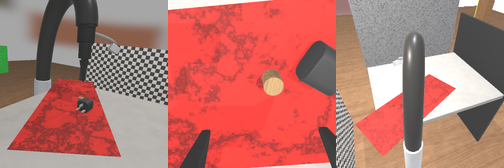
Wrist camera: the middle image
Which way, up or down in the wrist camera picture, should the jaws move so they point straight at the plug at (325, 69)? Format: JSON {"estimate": "up"}
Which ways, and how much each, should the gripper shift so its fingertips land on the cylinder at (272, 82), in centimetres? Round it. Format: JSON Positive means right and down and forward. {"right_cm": 1, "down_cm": 0, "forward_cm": 7}
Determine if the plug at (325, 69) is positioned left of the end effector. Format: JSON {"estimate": false}
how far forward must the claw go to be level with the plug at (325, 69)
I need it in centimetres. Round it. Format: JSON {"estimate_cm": 6}
